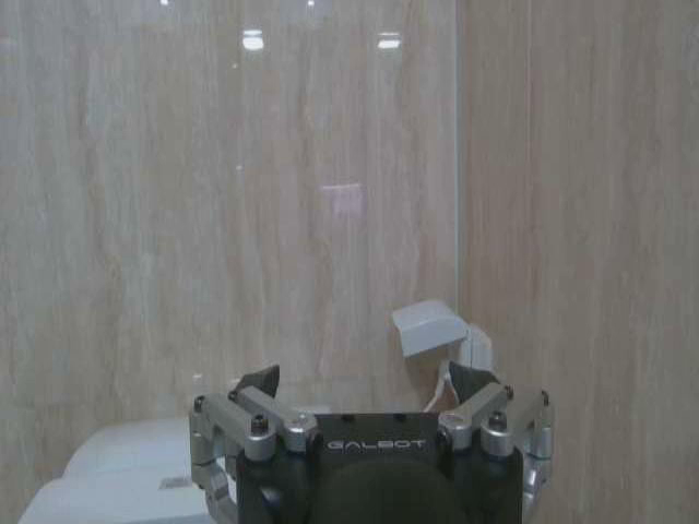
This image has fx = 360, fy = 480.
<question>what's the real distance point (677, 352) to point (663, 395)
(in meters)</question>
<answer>Looks like 0.034m.</answer>
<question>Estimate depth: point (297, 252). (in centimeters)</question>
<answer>About 69.2cm.</answer>
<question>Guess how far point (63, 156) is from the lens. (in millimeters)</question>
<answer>643mm from the camera.</answer>
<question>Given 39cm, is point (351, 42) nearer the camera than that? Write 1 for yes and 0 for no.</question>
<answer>0</answer>
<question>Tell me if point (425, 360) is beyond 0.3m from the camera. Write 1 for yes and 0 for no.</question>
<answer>1</answer>
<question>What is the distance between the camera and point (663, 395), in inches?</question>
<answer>It's about 12.4in away.</answer>
